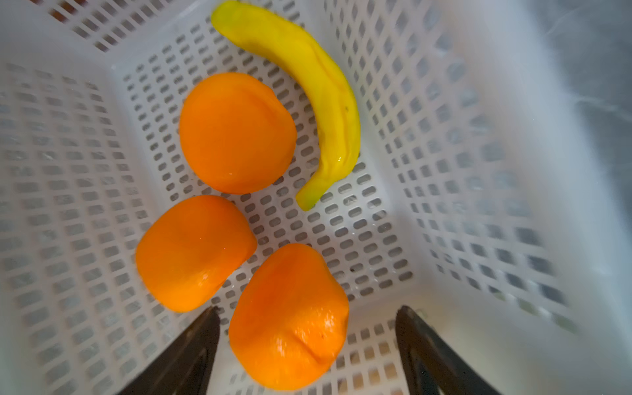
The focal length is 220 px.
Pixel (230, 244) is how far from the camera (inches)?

5.3

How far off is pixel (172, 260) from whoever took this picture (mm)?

131

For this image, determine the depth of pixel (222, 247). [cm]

13.2

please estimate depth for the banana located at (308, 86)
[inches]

6.0

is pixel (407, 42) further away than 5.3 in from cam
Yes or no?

No.

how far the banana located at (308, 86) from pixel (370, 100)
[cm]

4.4

